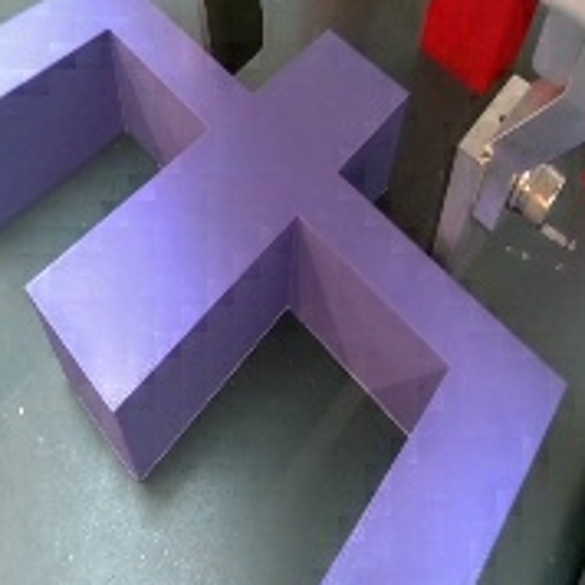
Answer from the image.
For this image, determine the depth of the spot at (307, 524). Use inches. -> 4.8 in or so.
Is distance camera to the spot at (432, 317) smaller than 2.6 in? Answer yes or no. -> No
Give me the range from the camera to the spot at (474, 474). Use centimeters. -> The depth is 9.5 cm.
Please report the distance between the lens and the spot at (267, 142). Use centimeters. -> The depth is 13.0 cm.
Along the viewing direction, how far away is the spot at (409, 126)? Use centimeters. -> The depth is 18.0 cm.
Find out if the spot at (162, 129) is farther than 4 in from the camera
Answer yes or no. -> Yes
